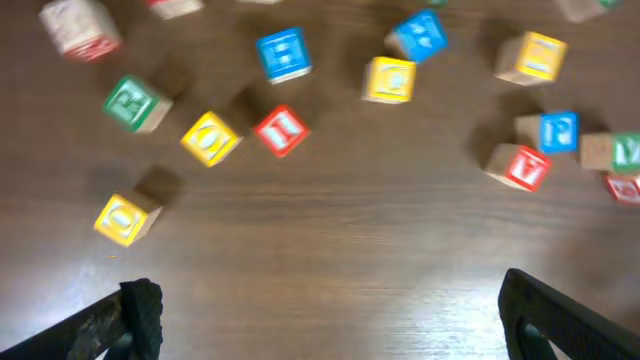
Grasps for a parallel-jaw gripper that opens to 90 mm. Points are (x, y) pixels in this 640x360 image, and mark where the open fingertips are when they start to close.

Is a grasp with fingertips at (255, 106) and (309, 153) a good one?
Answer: Yes

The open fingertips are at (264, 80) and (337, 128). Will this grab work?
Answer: No

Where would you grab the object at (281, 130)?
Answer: [[260, 153], [305, 108]]

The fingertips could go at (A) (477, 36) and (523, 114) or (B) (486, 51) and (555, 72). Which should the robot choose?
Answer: B

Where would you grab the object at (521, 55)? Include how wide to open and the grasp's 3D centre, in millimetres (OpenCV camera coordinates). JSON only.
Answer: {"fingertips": [[505, 106], [531, 15]], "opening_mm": 77, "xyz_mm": [169, -102, 275]}

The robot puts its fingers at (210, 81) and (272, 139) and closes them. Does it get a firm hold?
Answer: No

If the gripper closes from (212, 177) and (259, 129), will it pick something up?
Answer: No

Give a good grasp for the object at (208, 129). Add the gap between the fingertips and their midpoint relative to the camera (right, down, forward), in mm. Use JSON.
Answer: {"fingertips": [[196, 160], [240, 114]], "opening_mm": 52, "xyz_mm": [-83, -35, 265]}

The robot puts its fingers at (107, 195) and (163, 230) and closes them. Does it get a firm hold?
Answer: Yes

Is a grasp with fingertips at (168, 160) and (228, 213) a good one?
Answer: No

